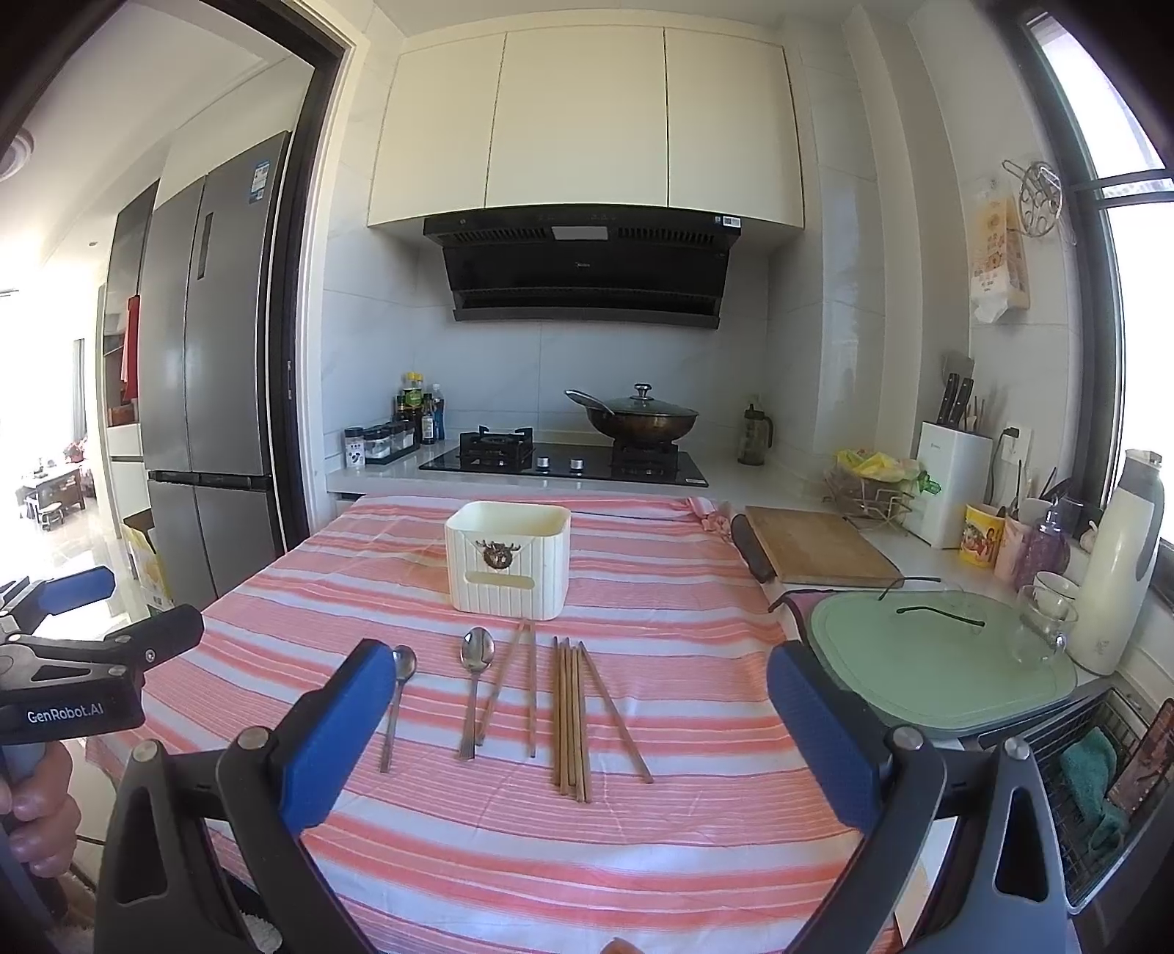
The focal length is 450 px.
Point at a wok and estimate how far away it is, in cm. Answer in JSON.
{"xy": [646, 422], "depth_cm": 112.1}
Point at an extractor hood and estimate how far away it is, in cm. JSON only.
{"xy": [588, 263], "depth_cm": 121.6}
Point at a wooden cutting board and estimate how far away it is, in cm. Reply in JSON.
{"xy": [808, 548], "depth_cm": 66.2}
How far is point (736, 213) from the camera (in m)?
0.949
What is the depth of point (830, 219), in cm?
82.5
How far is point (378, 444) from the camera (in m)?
1.179
